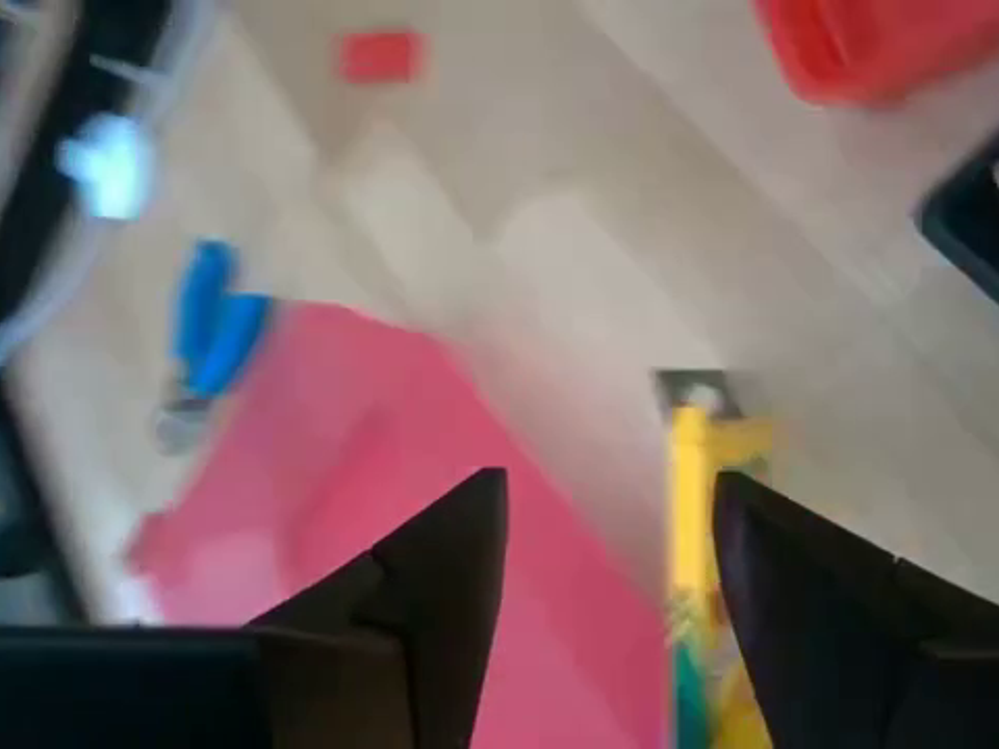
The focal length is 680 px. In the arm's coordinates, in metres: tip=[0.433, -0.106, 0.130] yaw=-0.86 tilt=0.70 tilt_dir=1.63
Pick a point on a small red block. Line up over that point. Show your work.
Small red block: at (379, 53)
Spot straight below the gripper: (804, 457)
Error right in the picture ≈ -0.185 m
Error up in the picture ≈ 0.188 m
Picture right, in the arm's axes = (cos(yaw), sin(yaw)) = (cos(-0.86), sin(-0.86)) = (0.652, -0.758)
Picture up, in the arm's axes = (-sin(yaw), cos(yaw)) = (0.758, 0.652)
Move = error right · picture right + error up · picture up = -0.185 · (0.652, -0.758) + 0.188 · (0.758, 0.652) = (0.022, 0.263) m
New position = tip + move = (0.433, -0.106) + (0.022, 0.263) = (0.455, 0.157) m
Length of the move = √(0.022² + 0.263²) = 0.264 m
Already lined up (within 0.02 m)? 0.264 ≥ 0.02, so no
